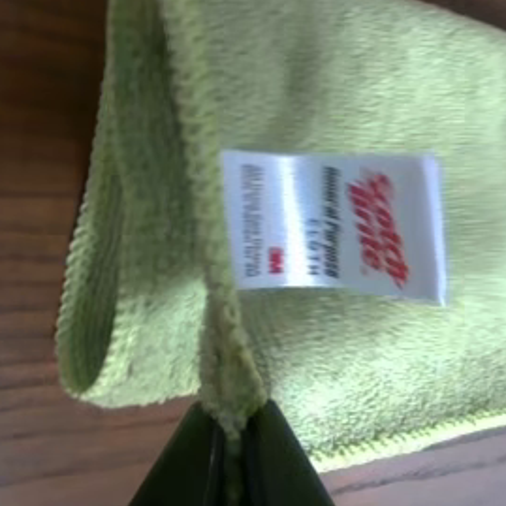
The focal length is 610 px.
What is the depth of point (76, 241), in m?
0.130
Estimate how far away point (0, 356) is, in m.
0.129
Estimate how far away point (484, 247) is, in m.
0.168
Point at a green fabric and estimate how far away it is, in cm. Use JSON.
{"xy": [275, 59], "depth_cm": 11.8}
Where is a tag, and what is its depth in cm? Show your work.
Location: (333, 213)
Edge pixels: (331, 286), (334, 154)
Apparent span = √((334 - 331)² + (286 - 154)²) = 132 px
Physical span ≈ 2.7 cm
Distance from the camera = focal length · physical span / apparent span = 610 · 2.7 / 132 = 12.5 cm
